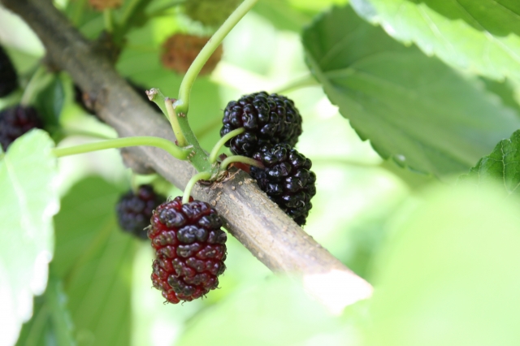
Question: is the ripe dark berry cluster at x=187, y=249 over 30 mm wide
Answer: no

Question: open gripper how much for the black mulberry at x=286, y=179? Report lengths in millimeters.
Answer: 12

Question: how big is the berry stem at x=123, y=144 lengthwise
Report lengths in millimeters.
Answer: 29

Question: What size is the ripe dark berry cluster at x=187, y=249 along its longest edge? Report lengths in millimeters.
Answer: 22

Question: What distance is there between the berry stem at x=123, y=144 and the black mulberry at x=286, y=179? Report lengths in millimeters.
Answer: 37

